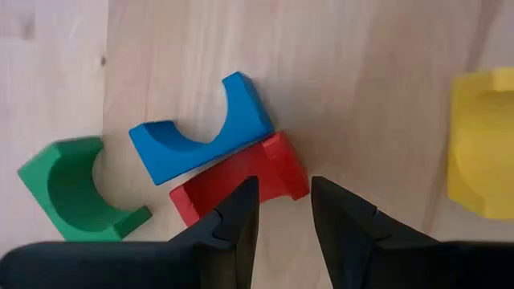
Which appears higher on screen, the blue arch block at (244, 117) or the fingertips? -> the blue arch block at (244, 117)
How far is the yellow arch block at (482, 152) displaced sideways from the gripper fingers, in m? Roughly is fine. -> right 0.09 meters
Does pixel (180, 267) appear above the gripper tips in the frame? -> no
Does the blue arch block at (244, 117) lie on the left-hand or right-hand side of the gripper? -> left
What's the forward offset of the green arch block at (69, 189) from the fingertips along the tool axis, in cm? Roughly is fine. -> roughly 3 centimeters
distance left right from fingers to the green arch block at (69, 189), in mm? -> left 114 millimeters
